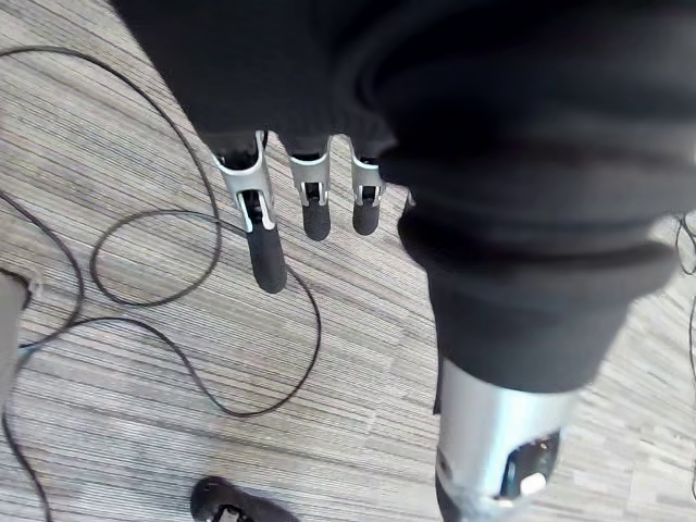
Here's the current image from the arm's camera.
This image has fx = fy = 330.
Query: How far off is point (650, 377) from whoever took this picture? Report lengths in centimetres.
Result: I'd say 103.9cm.
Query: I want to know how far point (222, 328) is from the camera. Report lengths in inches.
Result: Its depth is about 20.0in.
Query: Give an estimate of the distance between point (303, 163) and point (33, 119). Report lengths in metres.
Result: Around 0.485m, point to point.
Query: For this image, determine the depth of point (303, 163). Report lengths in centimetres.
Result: It's 14.8cm away.
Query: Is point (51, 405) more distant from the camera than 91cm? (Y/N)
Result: N
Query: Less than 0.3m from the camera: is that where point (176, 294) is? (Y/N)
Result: N
